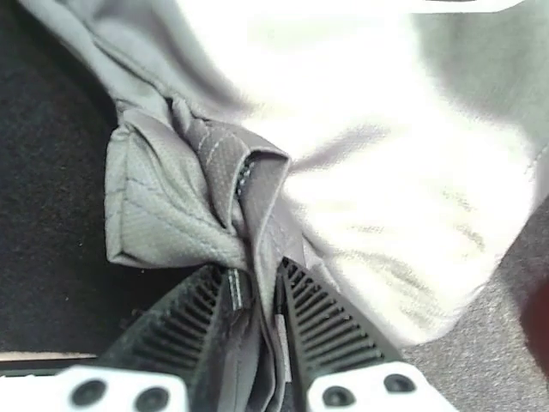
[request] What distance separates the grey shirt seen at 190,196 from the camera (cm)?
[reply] 12.3
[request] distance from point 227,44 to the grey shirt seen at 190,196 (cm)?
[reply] 5.3
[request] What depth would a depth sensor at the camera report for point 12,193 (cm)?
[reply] 16.5
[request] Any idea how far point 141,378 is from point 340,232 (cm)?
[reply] 9.6
